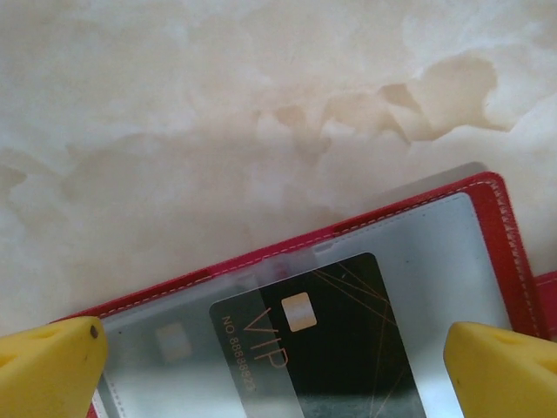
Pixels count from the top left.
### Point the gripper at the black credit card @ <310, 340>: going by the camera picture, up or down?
Down.

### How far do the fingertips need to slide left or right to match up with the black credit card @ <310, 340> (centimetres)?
Right: 1.1 centimeters.

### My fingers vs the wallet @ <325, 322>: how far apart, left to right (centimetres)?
Right: 1.6 centimeters.

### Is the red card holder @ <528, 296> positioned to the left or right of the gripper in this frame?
Right.

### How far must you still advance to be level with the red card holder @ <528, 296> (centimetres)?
Approx. 2.1 centimeters.

